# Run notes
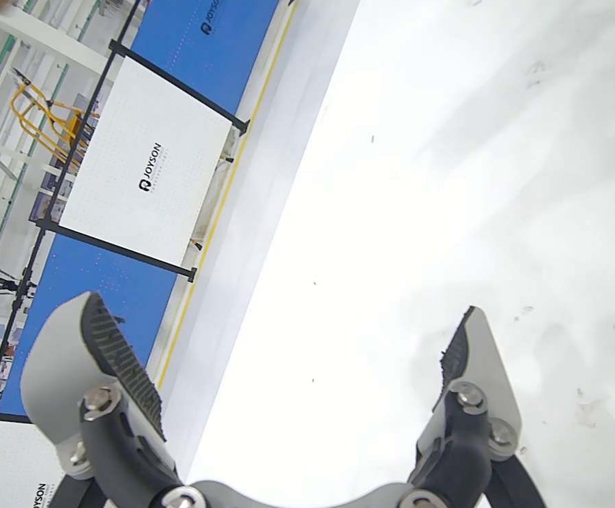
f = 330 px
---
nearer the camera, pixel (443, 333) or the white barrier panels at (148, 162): pixel (443, 333)
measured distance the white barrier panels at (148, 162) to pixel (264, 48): 1.54 m
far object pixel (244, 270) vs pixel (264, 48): pixel (264, 48)
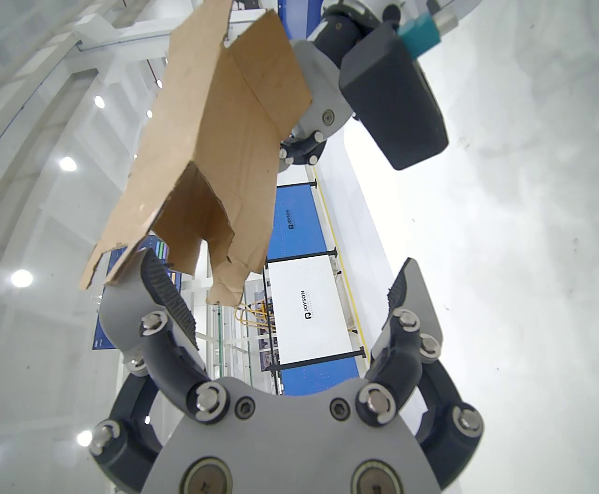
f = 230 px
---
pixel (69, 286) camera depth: 4.23 m
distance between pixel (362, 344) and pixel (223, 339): 4.33 m
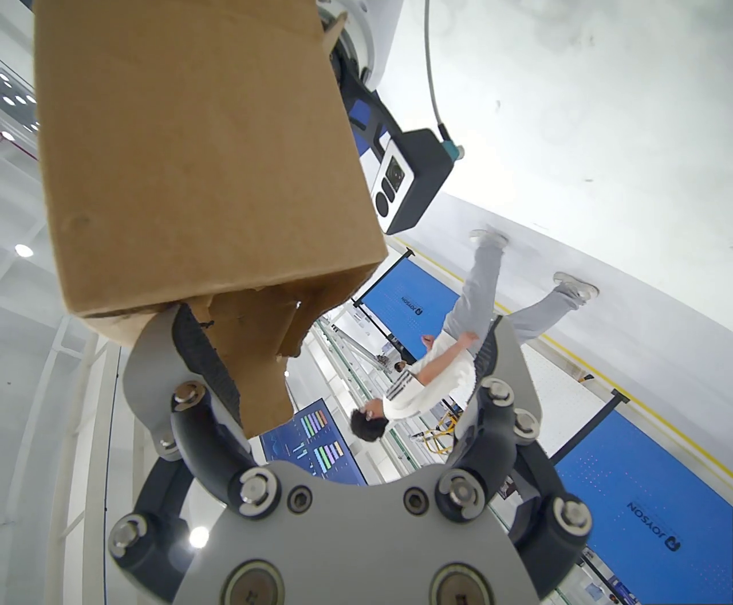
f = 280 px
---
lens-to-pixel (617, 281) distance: 1.33 m
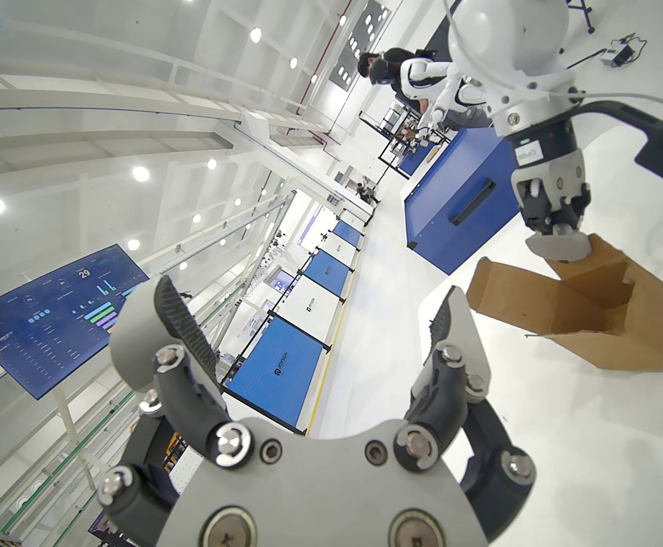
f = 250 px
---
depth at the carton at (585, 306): 0.28 m
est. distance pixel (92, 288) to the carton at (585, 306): 3.59 m
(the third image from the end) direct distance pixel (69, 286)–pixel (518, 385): 6.20 m
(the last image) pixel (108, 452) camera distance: 5.26 m
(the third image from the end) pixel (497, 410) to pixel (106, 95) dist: 9.38 m
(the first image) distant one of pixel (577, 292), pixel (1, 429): pixel (1, 429)
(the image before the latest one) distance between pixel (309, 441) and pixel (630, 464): 3.03 m
